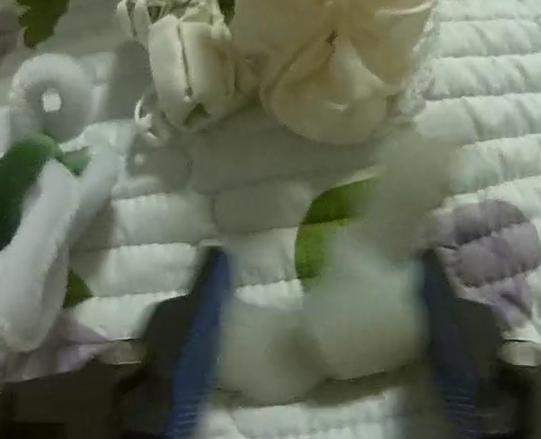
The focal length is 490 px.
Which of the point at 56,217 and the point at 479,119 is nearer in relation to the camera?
the point at 56,217

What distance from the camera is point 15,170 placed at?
0.11 metres

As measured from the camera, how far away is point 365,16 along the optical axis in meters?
0.11

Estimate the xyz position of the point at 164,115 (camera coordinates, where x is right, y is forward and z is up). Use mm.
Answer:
(-31, 135, 29)

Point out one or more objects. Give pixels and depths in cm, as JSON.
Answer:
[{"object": "white-and-green plush toy", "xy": [24, 216], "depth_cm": 10.8}, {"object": "white fluffy wad", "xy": [324, 342], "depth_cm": 10.7}]

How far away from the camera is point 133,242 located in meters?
0.14

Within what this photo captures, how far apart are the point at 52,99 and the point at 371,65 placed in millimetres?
87

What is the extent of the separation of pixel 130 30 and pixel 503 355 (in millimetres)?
132

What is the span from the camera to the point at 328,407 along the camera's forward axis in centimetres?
10.9

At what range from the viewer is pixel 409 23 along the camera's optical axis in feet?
0.37

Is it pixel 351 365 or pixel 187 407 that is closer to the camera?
pixel 187 407

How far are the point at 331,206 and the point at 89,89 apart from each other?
7.4 cm

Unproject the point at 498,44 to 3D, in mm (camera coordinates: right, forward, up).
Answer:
(77, 145, 58)

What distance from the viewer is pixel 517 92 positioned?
138 millimetres

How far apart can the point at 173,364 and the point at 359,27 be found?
0.290 feet

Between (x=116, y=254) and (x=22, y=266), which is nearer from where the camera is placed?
(x=22, y=266)

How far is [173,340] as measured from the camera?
0.09 m

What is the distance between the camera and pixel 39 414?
72 mm
